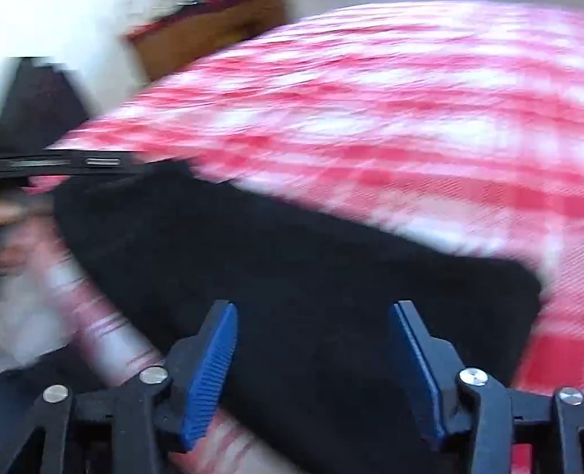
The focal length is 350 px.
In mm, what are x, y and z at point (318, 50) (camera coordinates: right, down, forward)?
(55, -410, 690)

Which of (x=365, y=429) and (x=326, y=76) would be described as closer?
(x=365, y=429)

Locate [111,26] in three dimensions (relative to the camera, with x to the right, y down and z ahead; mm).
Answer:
(-1256, -1396, 1828)

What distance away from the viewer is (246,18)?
2.056 metres

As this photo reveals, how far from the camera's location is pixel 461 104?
1.125 feet

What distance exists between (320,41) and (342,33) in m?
0.080

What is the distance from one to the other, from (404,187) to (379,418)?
0.174 metres

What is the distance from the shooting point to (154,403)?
0.069 meters

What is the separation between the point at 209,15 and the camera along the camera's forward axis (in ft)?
6.014

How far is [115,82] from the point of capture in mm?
2011

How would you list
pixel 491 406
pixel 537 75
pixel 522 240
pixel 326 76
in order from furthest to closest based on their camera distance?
pixel 326 76, pixel 537 75, pixel 522 240, pixel 491 406

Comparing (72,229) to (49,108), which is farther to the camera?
(49,108)

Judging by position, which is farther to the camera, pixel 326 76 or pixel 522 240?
pixel 326 76

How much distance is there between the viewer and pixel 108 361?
0.232m

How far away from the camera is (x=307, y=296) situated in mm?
201

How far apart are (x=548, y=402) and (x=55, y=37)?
8.290 feet

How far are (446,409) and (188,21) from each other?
223.4cm

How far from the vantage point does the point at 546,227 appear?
0.588 ft

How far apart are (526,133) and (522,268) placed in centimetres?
18.9

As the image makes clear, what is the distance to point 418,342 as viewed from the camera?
90 mm

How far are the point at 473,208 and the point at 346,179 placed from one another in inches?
4.28

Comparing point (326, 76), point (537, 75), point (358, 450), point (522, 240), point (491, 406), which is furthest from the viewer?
point (326, 76)

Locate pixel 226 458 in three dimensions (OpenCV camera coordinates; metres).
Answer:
(-0.035, 0.117, 0.155)
